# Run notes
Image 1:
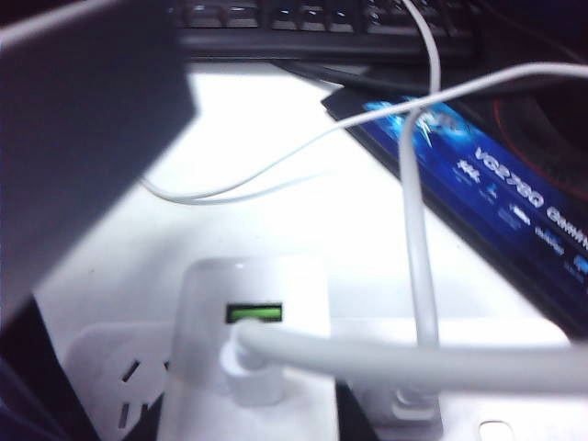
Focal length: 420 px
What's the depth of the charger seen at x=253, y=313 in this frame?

88 millimeters

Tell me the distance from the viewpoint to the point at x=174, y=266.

203 millimeters

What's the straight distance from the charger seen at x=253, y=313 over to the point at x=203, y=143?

181 millimeters

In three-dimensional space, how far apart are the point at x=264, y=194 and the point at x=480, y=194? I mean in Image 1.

119 millimeters

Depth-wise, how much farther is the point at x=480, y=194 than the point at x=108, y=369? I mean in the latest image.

86 millimeters

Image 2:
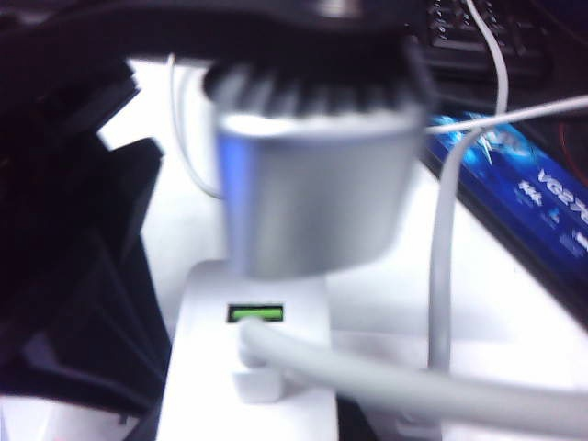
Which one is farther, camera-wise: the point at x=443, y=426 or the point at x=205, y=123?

the point at x=205, y=123

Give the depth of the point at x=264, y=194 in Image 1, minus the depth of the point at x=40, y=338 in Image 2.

152 millimeters

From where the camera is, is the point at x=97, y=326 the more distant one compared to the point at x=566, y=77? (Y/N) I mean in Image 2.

N

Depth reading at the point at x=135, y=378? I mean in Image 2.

122 millimeters

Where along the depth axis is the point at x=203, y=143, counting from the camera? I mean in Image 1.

250 millimeters

